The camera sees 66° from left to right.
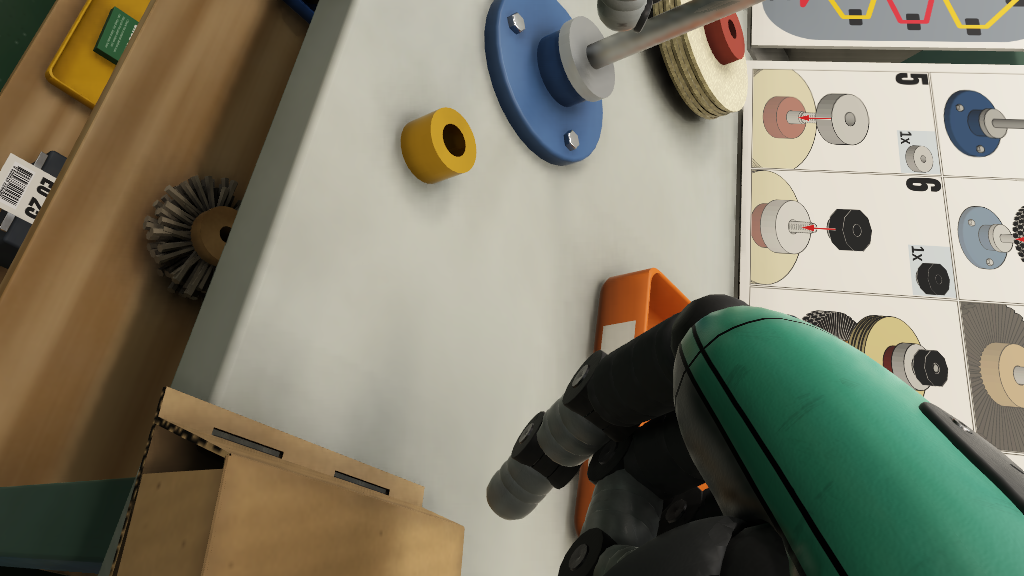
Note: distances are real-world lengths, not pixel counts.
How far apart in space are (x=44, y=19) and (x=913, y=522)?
3.732ft

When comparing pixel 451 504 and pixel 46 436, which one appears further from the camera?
pixel 46 436

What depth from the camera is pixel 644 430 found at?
17.5cm

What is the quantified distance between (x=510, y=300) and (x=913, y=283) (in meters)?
0.325

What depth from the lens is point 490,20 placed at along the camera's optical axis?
0.359m

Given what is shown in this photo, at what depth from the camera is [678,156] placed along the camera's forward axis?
19.99 inches

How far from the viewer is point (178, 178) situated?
0.611 m

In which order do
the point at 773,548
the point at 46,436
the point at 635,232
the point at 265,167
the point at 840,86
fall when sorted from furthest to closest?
the point at 840,86, the point at 46,436, the point at 635,232, the point at 265,167, the point at 773,548

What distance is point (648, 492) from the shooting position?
6.82 inches

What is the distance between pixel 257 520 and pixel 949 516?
14.6 centimetres

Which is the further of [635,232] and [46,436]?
[46,436]

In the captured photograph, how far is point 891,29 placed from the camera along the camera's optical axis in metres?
0.646

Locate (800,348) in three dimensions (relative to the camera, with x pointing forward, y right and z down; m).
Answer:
(0.115, 0.043, 0.009)

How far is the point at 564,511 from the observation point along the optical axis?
34.0 centimetres

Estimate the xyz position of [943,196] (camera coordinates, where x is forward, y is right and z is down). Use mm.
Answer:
(550, 304, -64)

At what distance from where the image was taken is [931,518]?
0.081 m

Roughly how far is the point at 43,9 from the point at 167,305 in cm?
71.3

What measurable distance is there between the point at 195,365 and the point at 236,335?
0.059 ft

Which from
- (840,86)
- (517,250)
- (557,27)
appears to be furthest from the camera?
(840,86)

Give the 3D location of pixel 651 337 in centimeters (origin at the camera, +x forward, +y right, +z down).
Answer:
(15.2, 2.7, 1.0)

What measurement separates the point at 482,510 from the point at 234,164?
45.8cm

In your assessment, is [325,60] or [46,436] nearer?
[325,60]

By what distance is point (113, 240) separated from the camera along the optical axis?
561 mm
